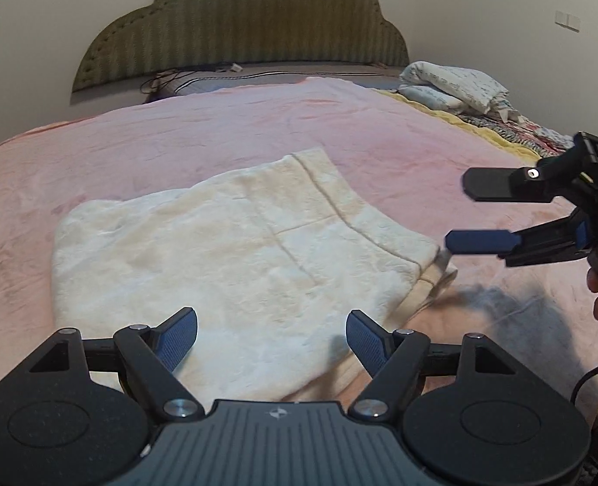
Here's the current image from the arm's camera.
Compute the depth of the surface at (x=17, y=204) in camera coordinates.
30.4 cm, roughly.
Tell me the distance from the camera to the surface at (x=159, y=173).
38.5 cm or so.
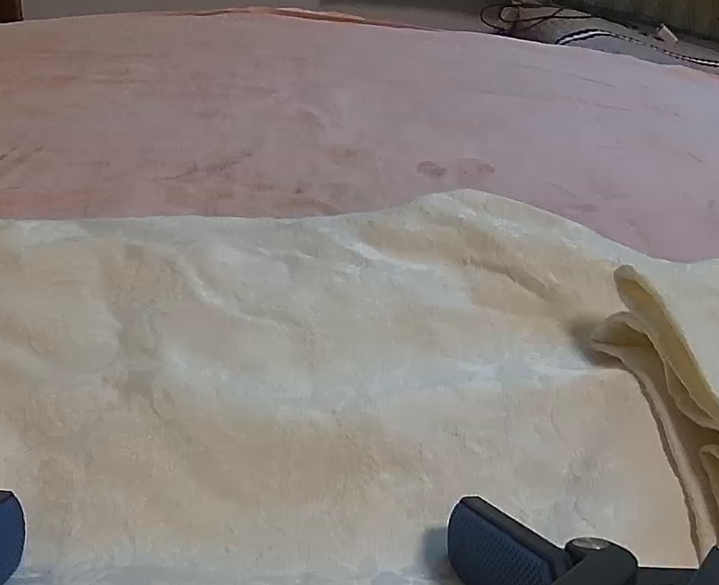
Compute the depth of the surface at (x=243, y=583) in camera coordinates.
14.5 cm, roughly.
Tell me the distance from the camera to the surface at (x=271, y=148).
37.9 cm or so.
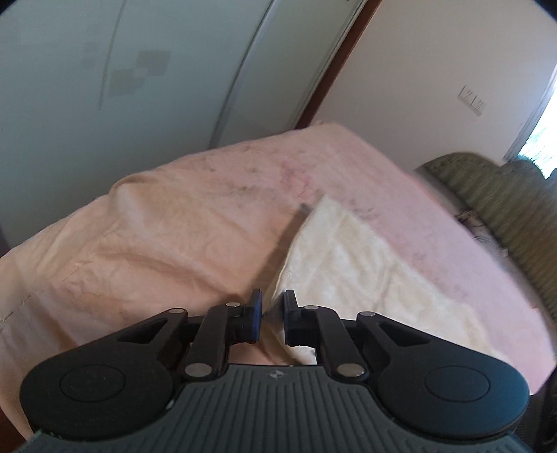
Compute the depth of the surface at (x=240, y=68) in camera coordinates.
73.5 cm, roughly.
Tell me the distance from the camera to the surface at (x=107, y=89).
40.5 cm or so.
